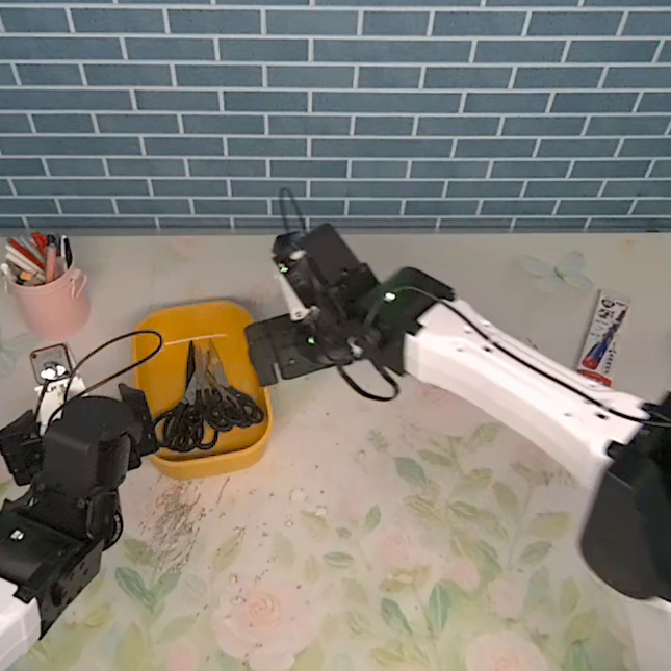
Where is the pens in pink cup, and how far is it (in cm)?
(37, 258), 106.2 cm
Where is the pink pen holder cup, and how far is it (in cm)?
(58, 308), 107.1 cm
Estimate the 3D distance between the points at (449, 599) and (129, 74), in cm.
78.5
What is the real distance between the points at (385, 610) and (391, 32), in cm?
71.2
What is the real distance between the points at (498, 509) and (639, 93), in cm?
61.2
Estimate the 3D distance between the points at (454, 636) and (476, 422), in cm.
27.4
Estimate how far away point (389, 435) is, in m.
1.00
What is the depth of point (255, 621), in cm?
85.1
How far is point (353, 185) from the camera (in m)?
1.20
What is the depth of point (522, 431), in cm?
57.5
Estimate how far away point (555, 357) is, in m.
1.08
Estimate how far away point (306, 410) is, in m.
1.02
